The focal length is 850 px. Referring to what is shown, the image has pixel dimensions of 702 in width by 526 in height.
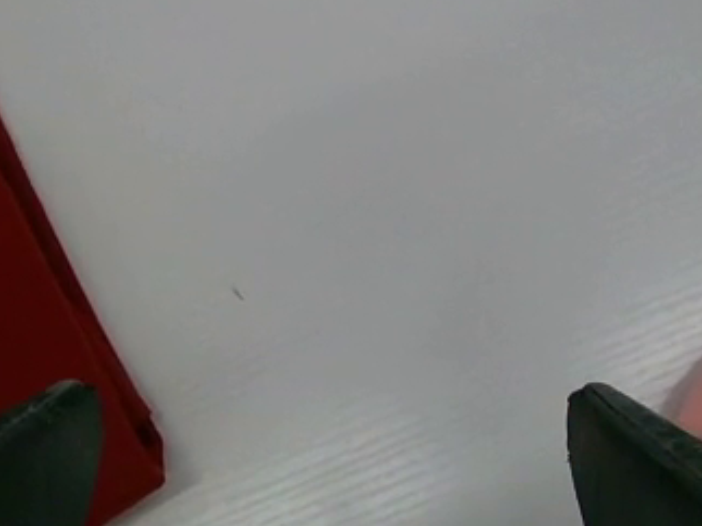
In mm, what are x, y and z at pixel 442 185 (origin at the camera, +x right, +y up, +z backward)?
(39, 33, -366)

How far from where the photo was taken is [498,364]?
0.340m

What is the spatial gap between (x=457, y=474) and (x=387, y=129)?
0.496ft

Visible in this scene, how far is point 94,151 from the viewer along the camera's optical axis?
38.8 cm

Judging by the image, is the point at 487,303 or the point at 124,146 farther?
the point at 124,146

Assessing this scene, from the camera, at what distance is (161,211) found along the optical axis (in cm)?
37.6

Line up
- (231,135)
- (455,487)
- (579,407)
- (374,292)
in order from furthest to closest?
1. (231,135)
2. (374,292)
3. (455,487)
4. (579,407)

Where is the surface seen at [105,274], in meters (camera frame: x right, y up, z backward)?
(-0.106, -0.005, -0.369)

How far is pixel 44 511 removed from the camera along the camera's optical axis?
125 millimetres

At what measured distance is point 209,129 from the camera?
385mm

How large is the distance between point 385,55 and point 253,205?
9.1 cm

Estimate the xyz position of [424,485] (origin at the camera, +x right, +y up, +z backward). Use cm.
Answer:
(2.9, -8.7, -32.8)

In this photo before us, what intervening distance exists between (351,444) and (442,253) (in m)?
0.088

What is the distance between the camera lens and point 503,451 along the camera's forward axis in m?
0.329

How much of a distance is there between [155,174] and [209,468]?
0.433 feet

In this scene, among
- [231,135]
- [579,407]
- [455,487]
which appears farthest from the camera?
[231,135]

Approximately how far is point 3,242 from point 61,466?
0.240 m

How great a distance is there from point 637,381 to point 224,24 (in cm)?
24.3

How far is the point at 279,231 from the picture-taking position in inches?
14.46

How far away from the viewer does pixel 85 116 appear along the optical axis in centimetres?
39.4

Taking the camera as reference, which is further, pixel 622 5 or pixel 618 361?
pixel 622 5

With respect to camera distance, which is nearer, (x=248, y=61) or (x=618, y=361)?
(x=618, y=361)

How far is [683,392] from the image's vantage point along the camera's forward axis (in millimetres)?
329
